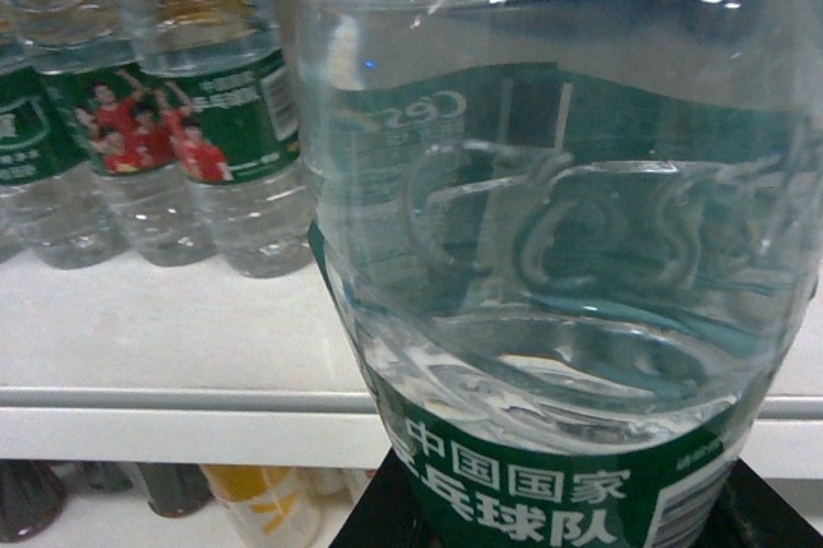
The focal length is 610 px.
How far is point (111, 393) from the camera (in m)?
0.280
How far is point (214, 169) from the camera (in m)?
0.288
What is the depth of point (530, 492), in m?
0.062
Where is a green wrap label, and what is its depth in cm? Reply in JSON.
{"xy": [29, 143], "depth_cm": 30.5}
